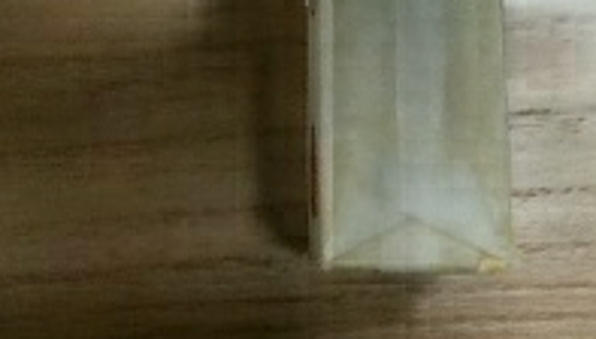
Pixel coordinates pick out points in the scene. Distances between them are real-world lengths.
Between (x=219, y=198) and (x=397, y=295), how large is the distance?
43mm

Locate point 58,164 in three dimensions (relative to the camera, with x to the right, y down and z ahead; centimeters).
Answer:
(-5.2, -0.1, 19.8)

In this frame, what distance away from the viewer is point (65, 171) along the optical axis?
198mm

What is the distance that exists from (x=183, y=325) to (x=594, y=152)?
9.4 centimetres

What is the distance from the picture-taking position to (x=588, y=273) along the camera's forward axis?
0.660ft

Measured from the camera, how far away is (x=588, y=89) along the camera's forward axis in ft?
0.659

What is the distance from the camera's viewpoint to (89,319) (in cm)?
19.8

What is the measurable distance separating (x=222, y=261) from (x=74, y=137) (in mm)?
42

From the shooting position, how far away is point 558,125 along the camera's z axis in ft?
0.659

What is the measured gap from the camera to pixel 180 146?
199 millimetres

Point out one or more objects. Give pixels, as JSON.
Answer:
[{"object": "butter", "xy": [412, 104]}]

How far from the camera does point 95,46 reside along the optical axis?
198mm

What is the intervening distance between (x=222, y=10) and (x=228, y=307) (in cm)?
6.3

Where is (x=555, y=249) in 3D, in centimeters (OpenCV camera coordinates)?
(5.3, 1.7, 20.1)

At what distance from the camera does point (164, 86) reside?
0.650ft
